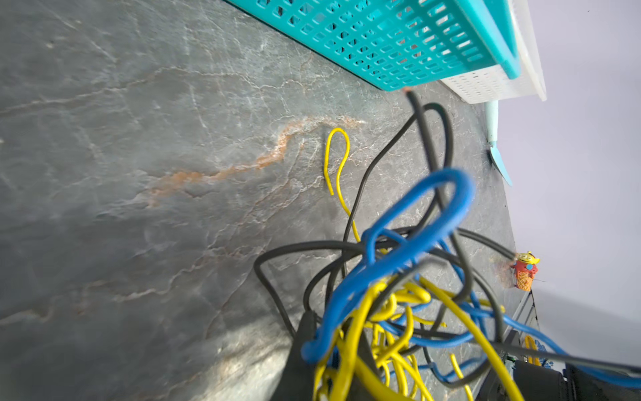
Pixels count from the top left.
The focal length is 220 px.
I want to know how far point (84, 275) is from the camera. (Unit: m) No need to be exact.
Around 0.09 metres
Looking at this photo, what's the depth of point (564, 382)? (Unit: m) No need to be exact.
Around 0.29 metres
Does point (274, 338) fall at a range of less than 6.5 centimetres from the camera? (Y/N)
N
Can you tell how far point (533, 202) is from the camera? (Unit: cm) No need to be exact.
Around 51 centimetres
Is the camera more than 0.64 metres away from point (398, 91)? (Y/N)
N
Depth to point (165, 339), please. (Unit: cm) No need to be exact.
Around 10 centimetres
